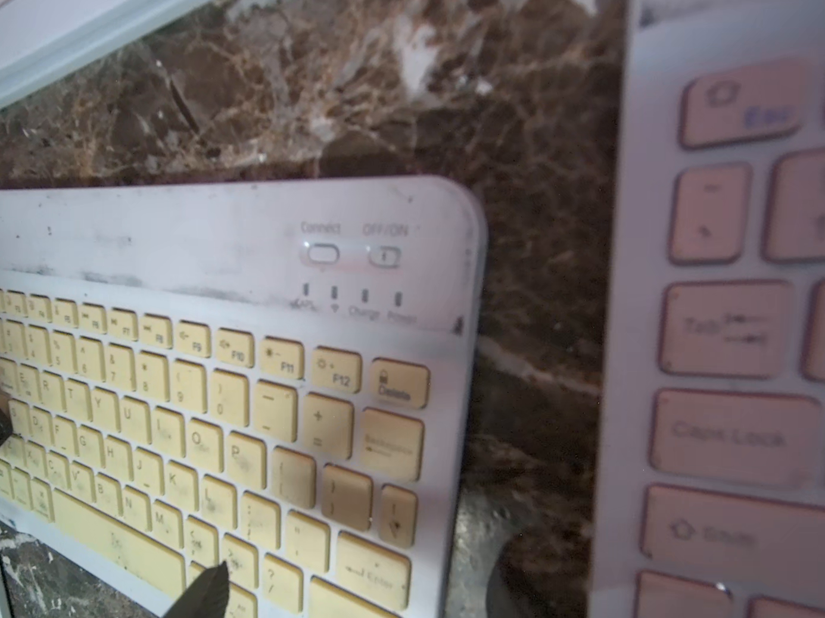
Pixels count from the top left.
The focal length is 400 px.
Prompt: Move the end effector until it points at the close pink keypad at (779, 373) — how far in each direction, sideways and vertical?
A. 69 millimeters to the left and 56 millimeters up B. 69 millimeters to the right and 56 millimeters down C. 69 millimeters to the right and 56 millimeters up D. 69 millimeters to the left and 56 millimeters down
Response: C. 69 millimeters to the right and 56 millimeters up

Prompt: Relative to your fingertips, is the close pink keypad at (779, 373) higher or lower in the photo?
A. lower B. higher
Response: B. higher

